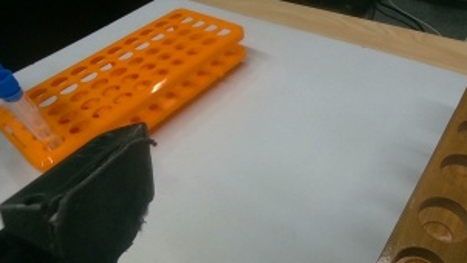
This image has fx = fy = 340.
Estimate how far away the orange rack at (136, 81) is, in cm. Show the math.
Physical size ≈ 24.1 cm
Edges: (18, 148), (240, 27)
Size in the image = √((240 - 18)² + (148 - 27)²) = 253 px
Depth = focal length · physical size / size in the image = 340 · 24.1 / 253 = 32.4 cm
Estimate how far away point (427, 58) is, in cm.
41.1
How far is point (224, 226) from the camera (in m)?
0.26
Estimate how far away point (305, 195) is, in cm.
26.7
